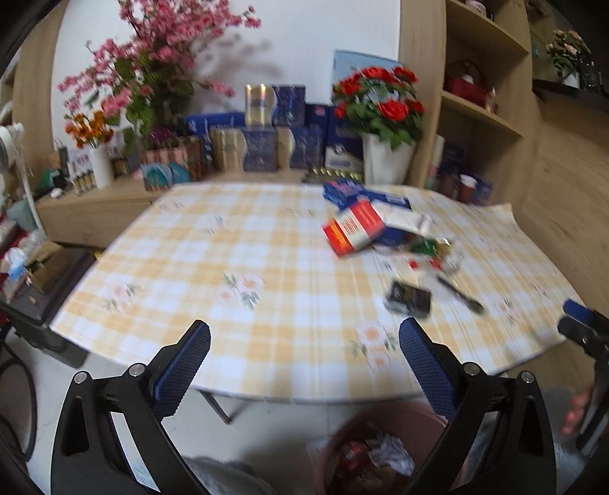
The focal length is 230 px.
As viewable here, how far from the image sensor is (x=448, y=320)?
10.87 inches

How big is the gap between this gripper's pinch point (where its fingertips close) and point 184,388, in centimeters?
7.6

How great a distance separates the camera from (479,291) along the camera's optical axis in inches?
12.78

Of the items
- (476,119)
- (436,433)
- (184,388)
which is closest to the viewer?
(184,388)

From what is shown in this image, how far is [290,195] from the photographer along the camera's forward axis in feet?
1.872

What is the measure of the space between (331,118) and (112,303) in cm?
87.0

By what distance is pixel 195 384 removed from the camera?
0.192 meters

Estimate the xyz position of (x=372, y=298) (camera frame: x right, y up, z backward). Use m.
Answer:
(0.095, -0.062, -0.308)

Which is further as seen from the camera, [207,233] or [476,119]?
[476,119]

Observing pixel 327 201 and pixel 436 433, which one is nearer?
pixel 436 433

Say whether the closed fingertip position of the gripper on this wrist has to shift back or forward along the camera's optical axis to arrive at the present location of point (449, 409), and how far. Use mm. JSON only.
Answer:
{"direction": "back", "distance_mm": 77}

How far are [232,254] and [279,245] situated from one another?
0.268 ft

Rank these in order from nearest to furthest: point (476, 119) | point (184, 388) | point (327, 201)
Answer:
1. point (184, 388)
2. point (327, 201)
3. point (476, 119)

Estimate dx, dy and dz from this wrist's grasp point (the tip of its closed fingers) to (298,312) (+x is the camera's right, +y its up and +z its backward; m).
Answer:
(-0.006, -0.038, -0.152)

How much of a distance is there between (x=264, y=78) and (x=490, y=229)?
1.002m

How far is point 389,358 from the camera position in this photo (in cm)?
23.3

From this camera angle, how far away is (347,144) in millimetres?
839

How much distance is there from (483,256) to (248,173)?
0.779m

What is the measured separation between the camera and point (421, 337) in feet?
0.285

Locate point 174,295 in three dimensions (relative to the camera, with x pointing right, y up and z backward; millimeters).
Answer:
(-176, -58, -284)

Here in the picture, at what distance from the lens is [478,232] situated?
0.510m

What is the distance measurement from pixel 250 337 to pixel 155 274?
7.52 inches

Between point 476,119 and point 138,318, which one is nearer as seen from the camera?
point 138,318

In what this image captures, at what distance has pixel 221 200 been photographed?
53.5 centimetres

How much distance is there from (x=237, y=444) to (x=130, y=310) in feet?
1.668

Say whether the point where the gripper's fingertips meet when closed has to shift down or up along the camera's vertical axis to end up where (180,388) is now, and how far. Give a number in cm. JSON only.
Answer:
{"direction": "down", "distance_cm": 1.8}

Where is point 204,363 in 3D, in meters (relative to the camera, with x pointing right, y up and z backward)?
(-0.104, -0.116, -0.214)
